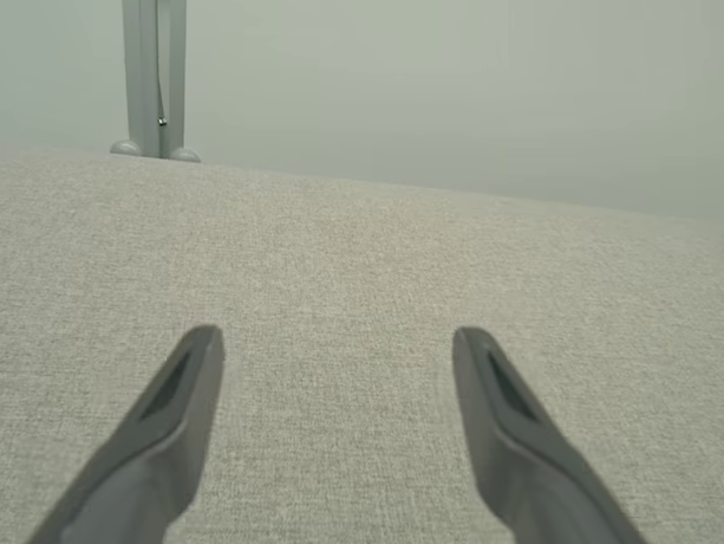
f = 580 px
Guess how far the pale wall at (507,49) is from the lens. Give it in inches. about 26.3 inches
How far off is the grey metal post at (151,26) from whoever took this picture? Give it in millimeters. about 613 millimeters
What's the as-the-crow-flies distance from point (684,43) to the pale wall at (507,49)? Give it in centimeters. about 20.4 centimeters
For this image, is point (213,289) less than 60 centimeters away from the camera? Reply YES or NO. YES
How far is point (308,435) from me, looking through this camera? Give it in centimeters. about 21.0 centimeters
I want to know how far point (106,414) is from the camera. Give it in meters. about 0.201 meters
